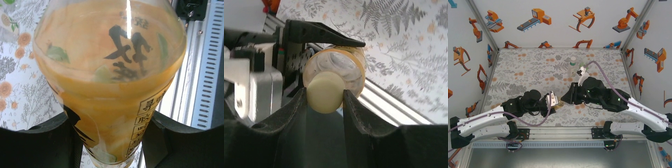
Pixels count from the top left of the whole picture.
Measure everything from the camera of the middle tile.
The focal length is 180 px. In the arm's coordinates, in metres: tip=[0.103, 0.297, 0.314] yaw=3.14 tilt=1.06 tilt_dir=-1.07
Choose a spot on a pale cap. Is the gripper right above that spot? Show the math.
Pale cap: at (324, 92)
Spot straight below the gripper: (326, 92)
Offset right in the image: about 0.007 m
Offset up in the image: about 0.002 m
Image right, in the arm's axes = (cos(yaw), sin(yaw)) = (cos(3.14), sin(3.14)) = (-1.000, 0.002)
Image up, in the arm's axes = (-sin(yaw), cos(yaw)) = (-0.002, -1.000)
Move = offset right * image right + offset up * image up = 0.007 * (-1.000, 0.002) + 0.002 * (-0.002, -1.000) = (-0.007, -0.002) m
Goal = tip + move = (0.103, 0.297) + (-0.007, -0.002) = (0.096, 0.295) m
Distance to move = sqrt((-0.007)^2 + (-0.002)^2) = 0.007 m
Lined up (within 0.02 m)? 0.007 < 0.02, so yes
